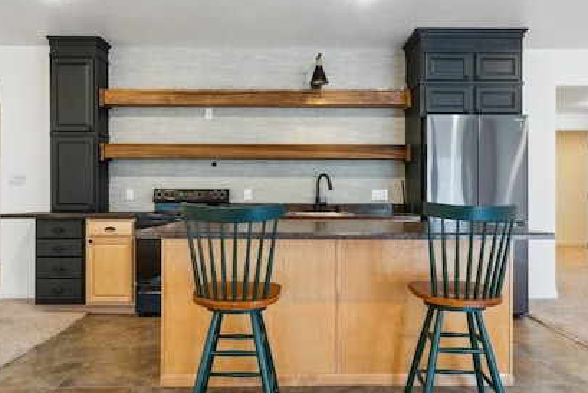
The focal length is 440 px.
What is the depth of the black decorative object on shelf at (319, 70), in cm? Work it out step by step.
Edge pixels: (321, 53), (312, 90)
Real size ≈ 35.4 cm
Size in the image = √((321 - 312)² + (90 - 53)²) = 38 px
Depth = focal length × real size / size in the image = 440 × 35.4 / 38 = 409.9 cm
